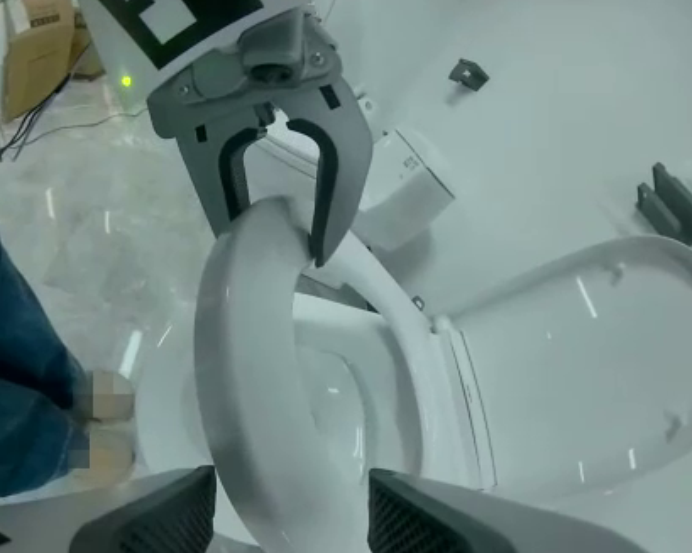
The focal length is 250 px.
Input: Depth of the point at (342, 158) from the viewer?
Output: 141 mm.
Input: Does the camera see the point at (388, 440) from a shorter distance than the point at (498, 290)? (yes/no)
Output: Yes.
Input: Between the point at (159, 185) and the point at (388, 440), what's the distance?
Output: 1134 mm.
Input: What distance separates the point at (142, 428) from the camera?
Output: 153 mm.
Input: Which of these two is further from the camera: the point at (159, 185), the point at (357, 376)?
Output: The point at (159, 185).
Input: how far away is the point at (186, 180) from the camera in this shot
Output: 958 mm.
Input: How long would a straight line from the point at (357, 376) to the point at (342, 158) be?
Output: 434 mm.
